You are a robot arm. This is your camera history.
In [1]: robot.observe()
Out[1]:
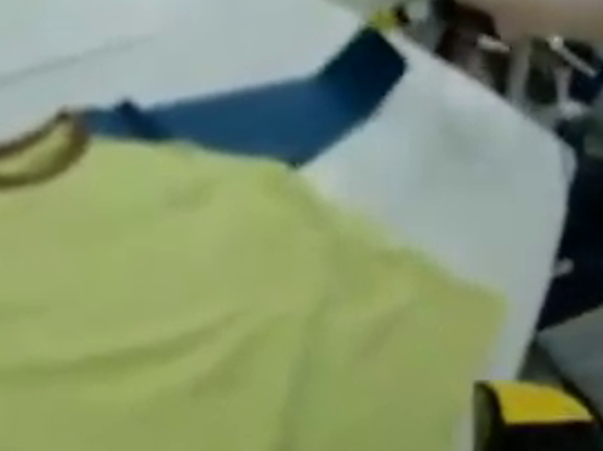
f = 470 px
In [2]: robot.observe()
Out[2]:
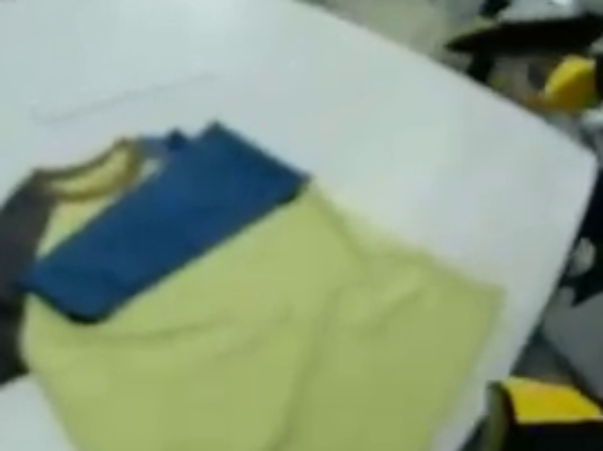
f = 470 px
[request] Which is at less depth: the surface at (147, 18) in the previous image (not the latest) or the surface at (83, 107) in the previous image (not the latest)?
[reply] The surface at (83, 107) in the previous image (not the latest)
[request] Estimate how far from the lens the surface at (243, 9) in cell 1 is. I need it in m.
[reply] 0.74 m
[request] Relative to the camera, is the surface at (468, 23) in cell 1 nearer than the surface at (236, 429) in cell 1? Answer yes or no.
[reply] No
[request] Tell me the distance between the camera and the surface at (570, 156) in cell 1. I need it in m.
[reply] 0.73 m
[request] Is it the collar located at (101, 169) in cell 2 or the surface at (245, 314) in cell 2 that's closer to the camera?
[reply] The surface at (245, 314) in cell 2
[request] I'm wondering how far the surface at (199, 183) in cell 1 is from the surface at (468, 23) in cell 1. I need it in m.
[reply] 0.37 m
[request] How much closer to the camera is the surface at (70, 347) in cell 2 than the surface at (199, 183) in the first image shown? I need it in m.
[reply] 0.08 m
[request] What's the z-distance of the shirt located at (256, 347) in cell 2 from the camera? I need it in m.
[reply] 0.36 m
